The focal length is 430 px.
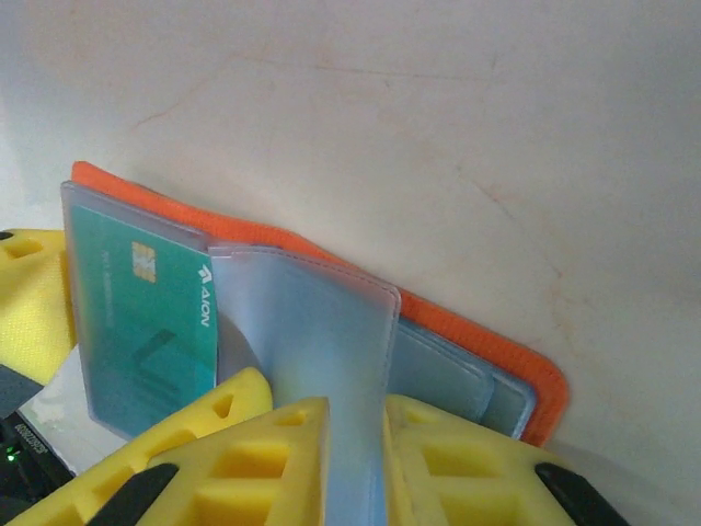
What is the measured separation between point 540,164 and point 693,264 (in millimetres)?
26

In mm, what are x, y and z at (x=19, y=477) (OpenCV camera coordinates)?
(-245, 159, 318)

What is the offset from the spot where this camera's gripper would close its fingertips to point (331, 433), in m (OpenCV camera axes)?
(-0.006, 0.008, 0.012)

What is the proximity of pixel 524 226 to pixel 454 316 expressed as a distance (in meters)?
0.023

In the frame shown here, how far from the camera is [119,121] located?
0.462ft

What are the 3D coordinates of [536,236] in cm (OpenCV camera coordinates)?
(3.2, -0.5, 7.4)

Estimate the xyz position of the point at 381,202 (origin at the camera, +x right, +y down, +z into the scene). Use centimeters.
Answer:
(0.7, -1.3, 9.1)

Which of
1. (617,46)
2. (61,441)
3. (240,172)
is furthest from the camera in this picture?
(61,441)

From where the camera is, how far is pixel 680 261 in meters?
0.063

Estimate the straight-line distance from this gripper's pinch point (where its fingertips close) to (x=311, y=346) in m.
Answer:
0.019

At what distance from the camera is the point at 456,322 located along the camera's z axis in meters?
0.086

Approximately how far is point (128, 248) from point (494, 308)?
100 mm

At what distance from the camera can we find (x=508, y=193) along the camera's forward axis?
7.5 centimetres

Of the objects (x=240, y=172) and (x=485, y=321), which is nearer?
(x=485, y=321)

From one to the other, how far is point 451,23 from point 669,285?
55 mm

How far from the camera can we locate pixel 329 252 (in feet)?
0.338

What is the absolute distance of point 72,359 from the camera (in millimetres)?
237

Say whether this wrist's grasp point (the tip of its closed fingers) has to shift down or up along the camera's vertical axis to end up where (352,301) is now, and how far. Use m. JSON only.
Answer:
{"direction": "up", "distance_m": 0.025}

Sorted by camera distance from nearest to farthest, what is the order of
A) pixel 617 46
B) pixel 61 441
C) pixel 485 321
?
pixel 617 46 → pixel 485 321 → pixel 61 441

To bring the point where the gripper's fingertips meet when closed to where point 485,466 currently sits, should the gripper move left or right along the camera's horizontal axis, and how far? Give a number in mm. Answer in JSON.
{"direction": "right", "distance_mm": 21}

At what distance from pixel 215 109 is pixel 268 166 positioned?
0.023 m

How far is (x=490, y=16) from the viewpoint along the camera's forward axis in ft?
0.226

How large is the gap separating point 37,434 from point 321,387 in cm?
34.4

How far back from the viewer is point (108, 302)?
0.441 ft

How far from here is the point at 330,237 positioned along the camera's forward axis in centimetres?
10.2

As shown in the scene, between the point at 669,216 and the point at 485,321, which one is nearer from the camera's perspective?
the point at 669,216

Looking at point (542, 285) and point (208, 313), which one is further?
point (208, 313)
